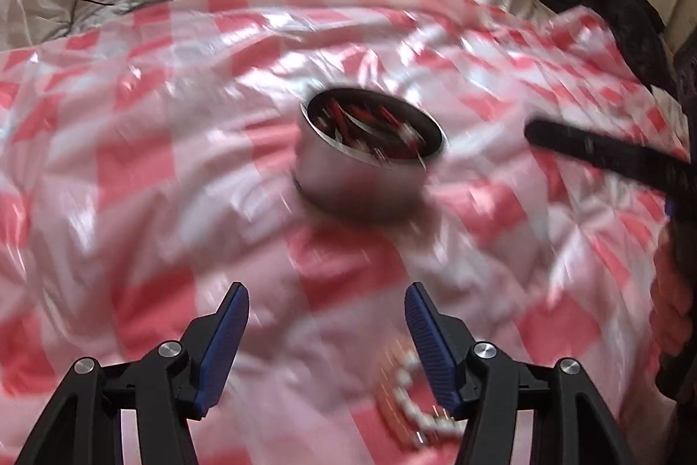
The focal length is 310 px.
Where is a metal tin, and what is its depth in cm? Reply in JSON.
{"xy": [342, 180], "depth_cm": 17.6}
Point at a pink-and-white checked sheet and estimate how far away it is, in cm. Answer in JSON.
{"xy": [106, 175], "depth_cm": 16.7}
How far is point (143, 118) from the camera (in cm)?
19.2
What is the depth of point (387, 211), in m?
0.189
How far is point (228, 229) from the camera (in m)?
0.170
